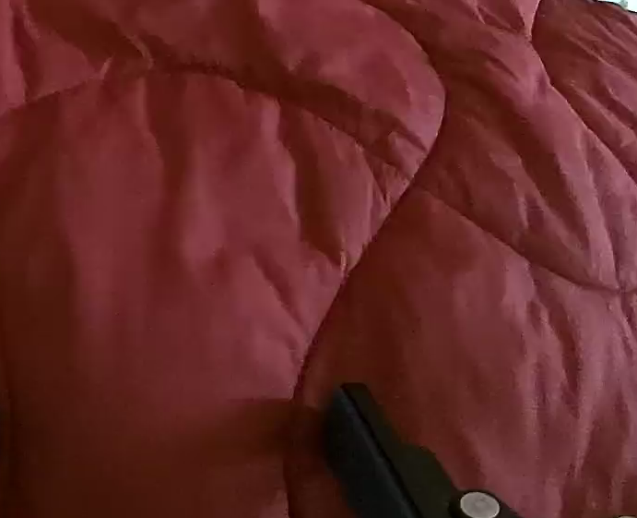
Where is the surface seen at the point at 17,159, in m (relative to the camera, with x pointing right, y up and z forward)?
(-0.075, 0.025, 0.127)

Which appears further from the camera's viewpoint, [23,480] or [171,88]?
[171,88]

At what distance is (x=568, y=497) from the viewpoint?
0.133 meters

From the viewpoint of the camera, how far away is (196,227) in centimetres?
13.1

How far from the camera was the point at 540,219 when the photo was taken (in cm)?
16.4

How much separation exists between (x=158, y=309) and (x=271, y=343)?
2.6 centimetres

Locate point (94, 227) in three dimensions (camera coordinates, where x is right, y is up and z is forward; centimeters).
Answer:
(-5.1, 0.7, 12.4)

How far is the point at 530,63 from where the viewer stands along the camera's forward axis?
21.2cm

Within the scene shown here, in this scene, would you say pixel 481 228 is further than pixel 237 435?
Yes

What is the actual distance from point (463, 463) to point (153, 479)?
7.1 centimetres

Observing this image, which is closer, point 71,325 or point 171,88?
point 71,325

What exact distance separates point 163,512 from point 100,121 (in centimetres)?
9.8

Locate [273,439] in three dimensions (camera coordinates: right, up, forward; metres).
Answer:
(-0.008, -0.039, 0.118)

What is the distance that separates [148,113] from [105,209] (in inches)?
1.27

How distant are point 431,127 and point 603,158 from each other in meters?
0.075

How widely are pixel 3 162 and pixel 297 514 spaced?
0.110m

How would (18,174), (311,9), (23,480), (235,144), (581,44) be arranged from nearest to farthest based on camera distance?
(23,480) < (18,174) < (235,144) < (311,9) < (581,44)

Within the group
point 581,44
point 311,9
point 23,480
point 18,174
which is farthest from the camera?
point 581,44

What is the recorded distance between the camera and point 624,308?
16.0cm

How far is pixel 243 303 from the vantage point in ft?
0.416

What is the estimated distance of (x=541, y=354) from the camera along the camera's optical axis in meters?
0.144

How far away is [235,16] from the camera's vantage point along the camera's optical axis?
0.163 meters

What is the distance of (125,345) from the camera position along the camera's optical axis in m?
0.115
